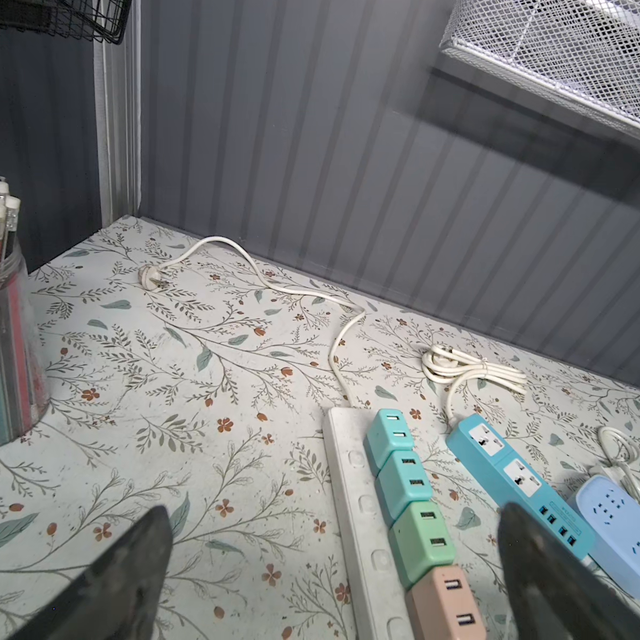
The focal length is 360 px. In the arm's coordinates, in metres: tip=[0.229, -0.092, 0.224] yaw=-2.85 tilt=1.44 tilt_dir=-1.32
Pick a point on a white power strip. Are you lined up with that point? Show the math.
White power strip: at (377, 592)
Spot straight below the gripper: below the picture
Offset right in the picture ≈ 0.094 m
Offset up in the picture ≈ 0.063 m
Picture right, in the arm's axes = (cos(yaw), sin(yaw)) = (cos(-2.85), sin(-2.85)) = (-0.958, -0.287)
Picture up, in the arm's axes = (-sin(yaw), cos(yaw)) = (0.287, -0.958)
Move = offset right · picture right + offset up · picture up = 0.094 · (-0.958, -0.287) + 0.063 · (0.287, -0.958) = (-0.072, -0.087) m
New position = tip + move = (0.229, -0.092) + (-0.072, -0.087) = (0.157, -0.179) m
Length of the move = √((-0.072)² + (-0.087)²) = 0.113 m
Lined up (within 0.02 m)? 0.113 ≥ 0.02, so no
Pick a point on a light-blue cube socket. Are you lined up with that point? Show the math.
Light-blue cube socket: at (388, 436)
Spot straight below the gripper: below the picture
Offset right in the picture ≈ 0.096 m
Offset up in the picture ≈ 0.157 m
Picture right, in the arm's axes = (cos(yaw), sin(yaw)) = (cos(-2.85), sin(-2.85)) = (-0.958, -0.287)
Picture up, in the arm's axes = (-sin(yaw), cos(yaw)) = (0.287, -0.958)
Move = offset right · picture right + offset up · picture up = 0.096 · (-0.958, -0.287) + 0.157 · (0.287, -0.958) = (-0.047, -0.178) m
New position = tip + move = (0.229, -0.092) + (-0.047, -0.178) = (0.182, -0.270) m
Length of the move = √((-0.047)² + (-0.178)²) = 0.184 m
Lined up (within 0.02 m)? 0.184 ≥ 0.02, so no
